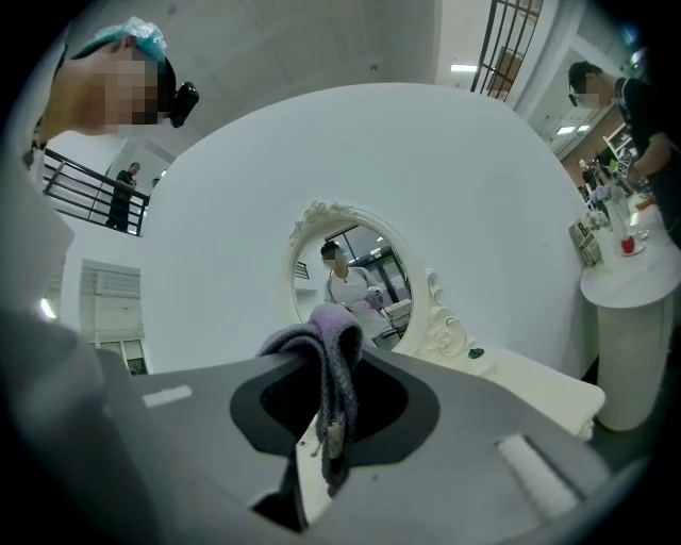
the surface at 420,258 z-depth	55.1 cm
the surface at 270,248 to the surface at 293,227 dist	14.0 cm
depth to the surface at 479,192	53.7 cm
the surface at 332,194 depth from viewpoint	67.2 cm
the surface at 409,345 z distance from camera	52.1 cm
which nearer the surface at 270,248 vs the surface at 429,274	the surface at 429,274
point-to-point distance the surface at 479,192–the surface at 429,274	46.2 cm
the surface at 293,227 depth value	68.1 cm
